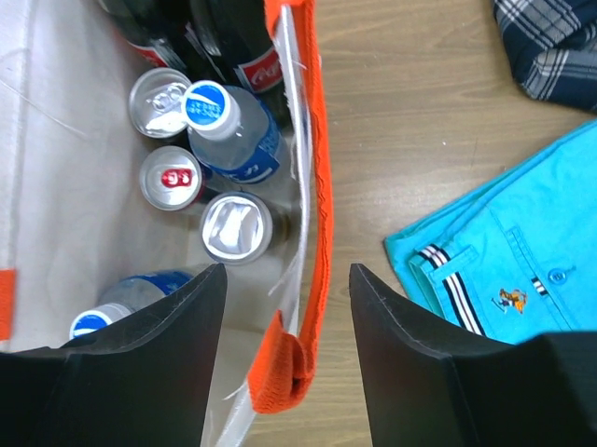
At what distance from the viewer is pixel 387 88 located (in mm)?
410

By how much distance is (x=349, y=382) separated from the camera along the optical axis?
1.320 ft

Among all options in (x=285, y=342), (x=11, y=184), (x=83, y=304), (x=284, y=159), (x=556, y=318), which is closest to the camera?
(x=285, y=342)

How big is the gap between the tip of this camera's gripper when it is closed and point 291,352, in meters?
0.04

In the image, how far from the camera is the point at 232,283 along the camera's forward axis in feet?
1.34

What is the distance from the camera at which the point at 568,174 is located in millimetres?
357

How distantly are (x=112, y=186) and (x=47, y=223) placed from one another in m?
0.06

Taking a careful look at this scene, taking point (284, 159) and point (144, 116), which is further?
point (284, 159)

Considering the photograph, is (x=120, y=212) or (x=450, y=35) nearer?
(x=120, y=212)

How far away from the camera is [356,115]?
41.2 centimetres

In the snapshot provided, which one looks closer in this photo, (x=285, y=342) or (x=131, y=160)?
(x=285, y=342)

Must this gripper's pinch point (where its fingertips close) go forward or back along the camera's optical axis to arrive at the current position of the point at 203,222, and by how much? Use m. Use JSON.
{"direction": "forward", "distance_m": 0.124}

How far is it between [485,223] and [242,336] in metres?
0.27

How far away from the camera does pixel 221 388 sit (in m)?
0.26

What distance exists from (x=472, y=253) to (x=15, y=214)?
362mm

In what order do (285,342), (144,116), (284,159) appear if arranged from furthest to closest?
(284,159), (144,116), (285,342)

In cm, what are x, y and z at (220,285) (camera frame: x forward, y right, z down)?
(14.1, -3.1, 2.3)

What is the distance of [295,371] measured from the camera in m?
0.17

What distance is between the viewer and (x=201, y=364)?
113 mm

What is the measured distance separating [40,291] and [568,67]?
491 mm

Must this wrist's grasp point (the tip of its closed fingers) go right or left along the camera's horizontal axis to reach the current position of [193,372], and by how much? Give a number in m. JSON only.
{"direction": "left", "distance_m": 0.025}

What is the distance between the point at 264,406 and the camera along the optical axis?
0.522ft

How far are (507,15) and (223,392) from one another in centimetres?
44.2

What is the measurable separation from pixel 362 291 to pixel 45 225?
0.20 metres

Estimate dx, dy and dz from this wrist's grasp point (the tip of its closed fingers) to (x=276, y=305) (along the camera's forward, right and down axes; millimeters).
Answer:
(250, -21, 68)

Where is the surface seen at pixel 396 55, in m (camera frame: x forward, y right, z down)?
(0.410, 0.108, -0.192)

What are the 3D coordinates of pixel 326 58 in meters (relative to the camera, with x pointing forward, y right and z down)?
(0.418, 0.029, -0.192)
